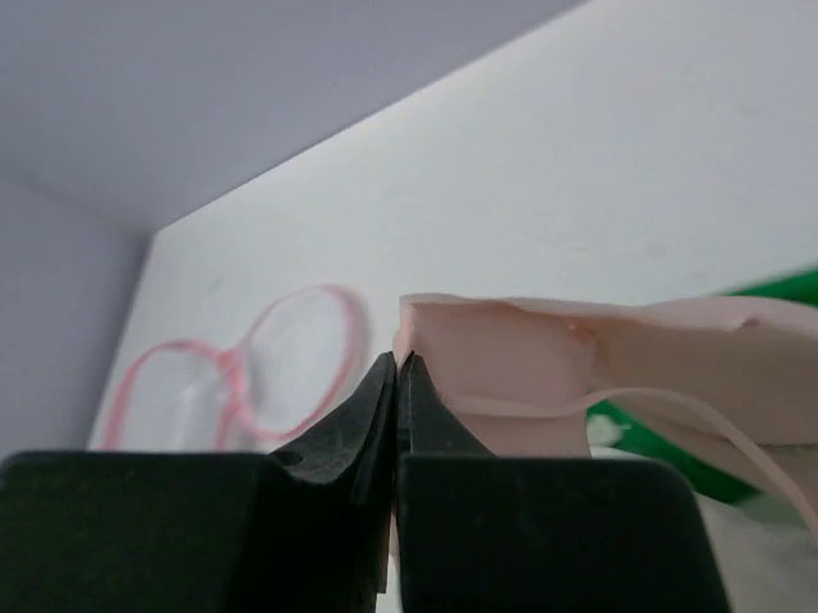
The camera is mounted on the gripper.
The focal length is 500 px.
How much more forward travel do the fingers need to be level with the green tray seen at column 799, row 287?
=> About 8.2 centimetres along the axis.
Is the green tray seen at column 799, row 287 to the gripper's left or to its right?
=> Right, judging by the image.
